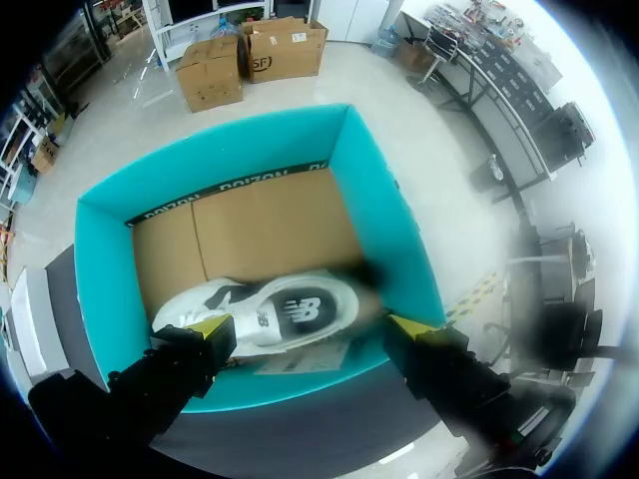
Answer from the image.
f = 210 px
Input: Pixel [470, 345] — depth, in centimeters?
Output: 113.9 cm.
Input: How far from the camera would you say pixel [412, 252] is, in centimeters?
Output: 21.0 cm.
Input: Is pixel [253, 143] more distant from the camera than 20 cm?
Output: Yes.
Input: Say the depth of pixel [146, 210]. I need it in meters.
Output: 0.276 m.
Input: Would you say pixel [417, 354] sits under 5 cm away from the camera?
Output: No.
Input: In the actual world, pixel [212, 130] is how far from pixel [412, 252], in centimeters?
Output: 26.2 cm.
